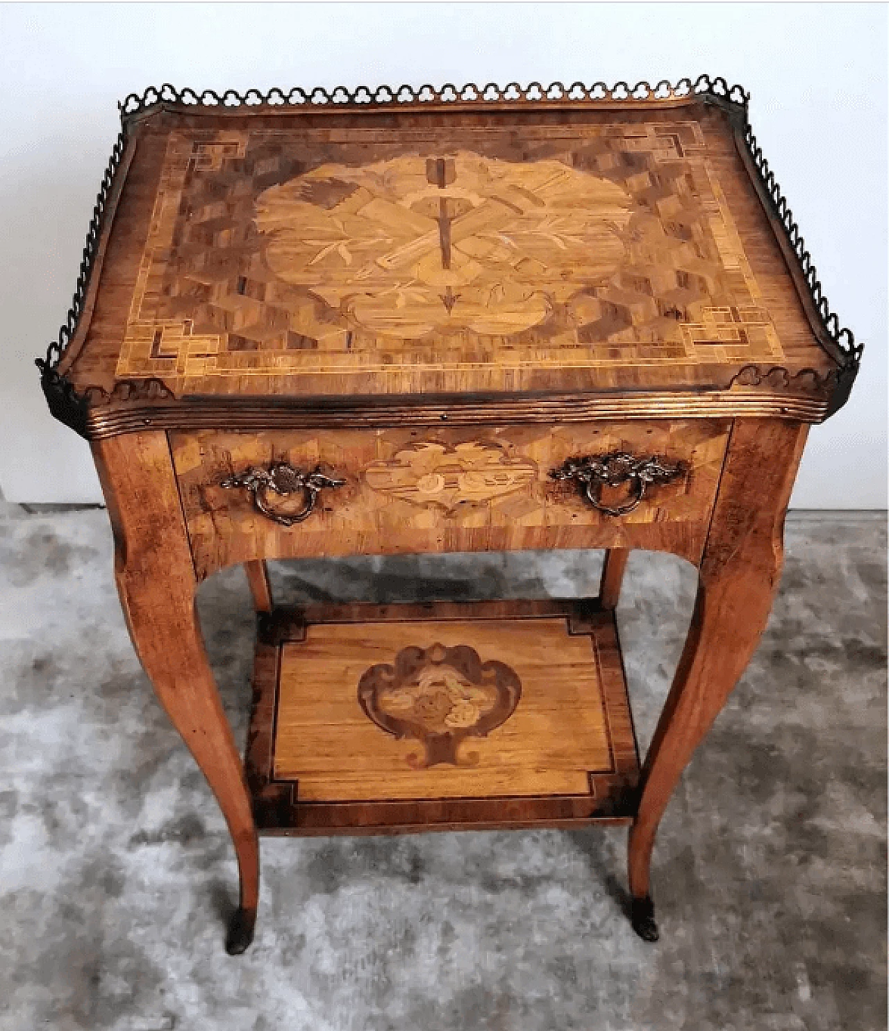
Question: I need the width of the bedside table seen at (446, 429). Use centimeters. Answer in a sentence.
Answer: The true width of the bedside table seen at (446, 429) is 51.4 cm.

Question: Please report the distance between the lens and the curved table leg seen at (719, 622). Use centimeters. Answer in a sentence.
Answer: Relative to the camera, the curved table leg seen at (719, 622) sits at a depth of 114.5 cm.

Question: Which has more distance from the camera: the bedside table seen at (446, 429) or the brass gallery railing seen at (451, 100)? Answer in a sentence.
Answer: Checking the brass gallery railing seen at (451, 100) against the bedside table seen at (446, 429), the farther from the camera turns out to be the brass gallery railing.

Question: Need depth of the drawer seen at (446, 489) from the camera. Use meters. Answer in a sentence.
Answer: Measured from the camera, the drawer seen at (446, 489) is 1.059 m away.

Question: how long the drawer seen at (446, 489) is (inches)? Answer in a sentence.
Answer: Tip to tip, the drawer seen at (446, 489) measures about 13.7 in.

